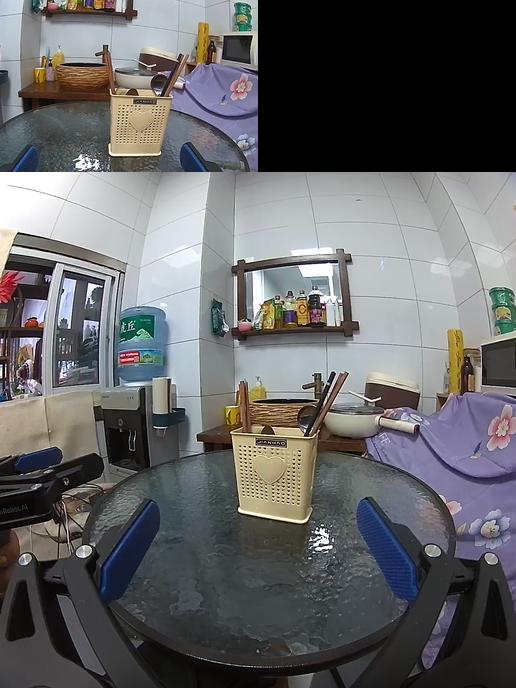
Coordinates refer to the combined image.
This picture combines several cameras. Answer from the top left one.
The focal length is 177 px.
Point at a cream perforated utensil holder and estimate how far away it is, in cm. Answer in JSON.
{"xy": [139, 123], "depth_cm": 39.4}
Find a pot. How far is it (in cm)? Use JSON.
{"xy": [133, 76], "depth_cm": 103.4}
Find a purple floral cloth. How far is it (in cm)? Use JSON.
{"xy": [254, 108], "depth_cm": 65.2}
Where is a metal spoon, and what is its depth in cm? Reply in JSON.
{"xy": [158, 83], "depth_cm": 42.9}
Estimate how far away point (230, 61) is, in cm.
101.4
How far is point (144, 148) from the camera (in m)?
0.415
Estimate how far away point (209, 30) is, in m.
1.363
